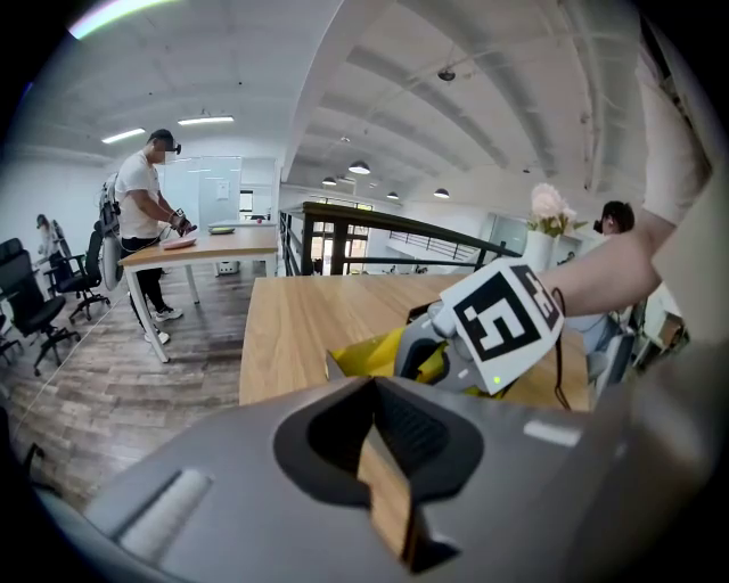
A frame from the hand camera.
- sensor-to-spot at (273, 233) distance: 1.43 m
- sensor-to-spot at (452, 165) distance: 4.69 m
- sensor-to-spot at (288, 200) distance: 5.97 m
- sensor-to-spot at (238, 211) distance: 3.71 m
- sensor-to-spot at (232, 197) distance: 3.47 m
- sensor-to-spot at (312, 305) distance: 0.42 m
- the spot at (250, 147) camera depth: 3.20 m
